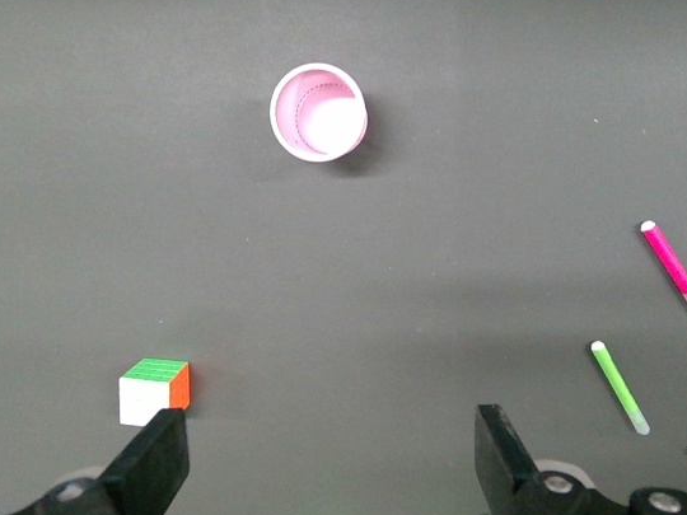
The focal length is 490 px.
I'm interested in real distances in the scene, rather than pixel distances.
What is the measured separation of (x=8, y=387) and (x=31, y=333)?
89 millimetres

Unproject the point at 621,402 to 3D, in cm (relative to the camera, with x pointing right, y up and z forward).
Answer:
(33.4, -17.4, 57.6)

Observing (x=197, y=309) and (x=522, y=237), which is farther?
(x=197, y=309)

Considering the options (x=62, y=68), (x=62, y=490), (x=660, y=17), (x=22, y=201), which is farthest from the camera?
(x=22, y=201)

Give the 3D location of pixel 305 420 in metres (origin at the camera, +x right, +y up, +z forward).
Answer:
(-0.048, -0.208, 0.635)

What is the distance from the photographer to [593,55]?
1.666ft

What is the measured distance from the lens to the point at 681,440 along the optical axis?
23.05 inches

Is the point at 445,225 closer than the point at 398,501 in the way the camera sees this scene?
Yes

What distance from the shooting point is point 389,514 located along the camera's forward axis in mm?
651

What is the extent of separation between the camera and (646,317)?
0.560 meters

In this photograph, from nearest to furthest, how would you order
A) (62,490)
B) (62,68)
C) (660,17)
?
(62,490), (660,17), (62,68)

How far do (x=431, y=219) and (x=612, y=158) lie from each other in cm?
20.8

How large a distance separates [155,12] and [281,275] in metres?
0.328

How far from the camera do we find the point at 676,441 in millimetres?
586

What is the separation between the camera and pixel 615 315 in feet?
1.848

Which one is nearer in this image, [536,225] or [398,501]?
[536,225]

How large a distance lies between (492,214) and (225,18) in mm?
369

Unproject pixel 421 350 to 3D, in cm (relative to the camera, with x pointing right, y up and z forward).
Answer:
(9.5, -11.3, 59.8)

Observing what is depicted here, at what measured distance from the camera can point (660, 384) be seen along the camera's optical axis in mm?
574

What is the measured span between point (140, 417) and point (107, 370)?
9.5 cm

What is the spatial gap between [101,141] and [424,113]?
37.9cm

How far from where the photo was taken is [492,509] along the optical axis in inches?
5.19

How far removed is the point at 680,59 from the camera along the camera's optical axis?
49.9 cm
